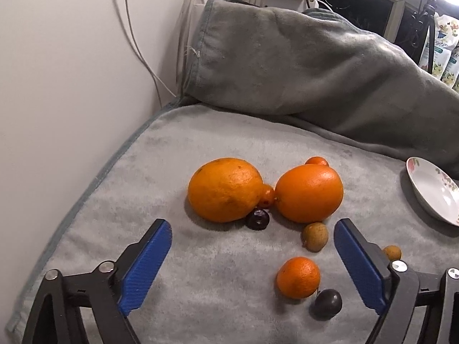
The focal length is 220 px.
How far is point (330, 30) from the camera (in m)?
0.290
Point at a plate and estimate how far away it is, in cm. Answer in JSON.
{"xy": [438, 194], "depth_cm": 31.9}
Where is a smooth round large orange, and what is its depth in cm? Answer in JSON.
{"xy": [224, 191], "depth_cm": 18.3}
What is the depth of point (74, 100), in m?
0.157
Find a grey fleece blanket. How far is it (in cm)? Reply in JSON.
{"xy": [212, 318], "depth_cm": 13.5}
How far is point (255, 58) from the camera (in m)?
0.340
